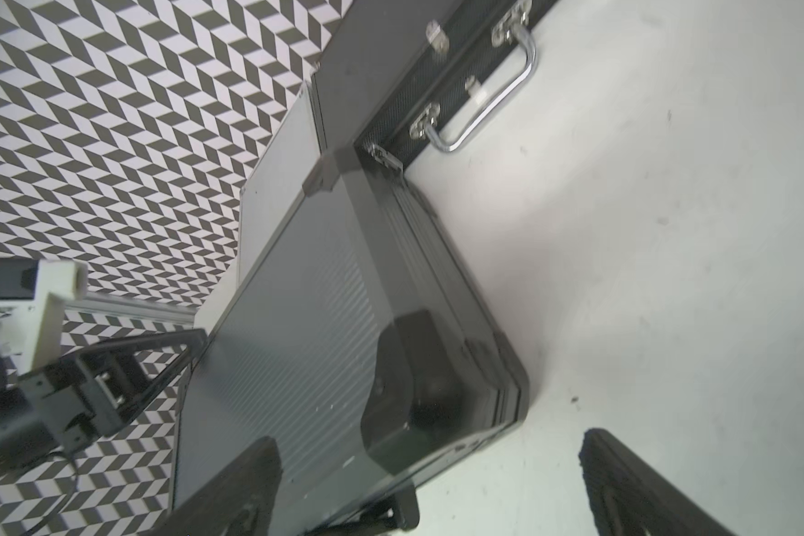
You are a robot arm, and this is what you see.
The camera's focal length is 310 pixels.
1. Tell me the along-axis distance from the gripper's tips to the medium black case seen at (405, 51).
That'd be 25.4 centimeters.
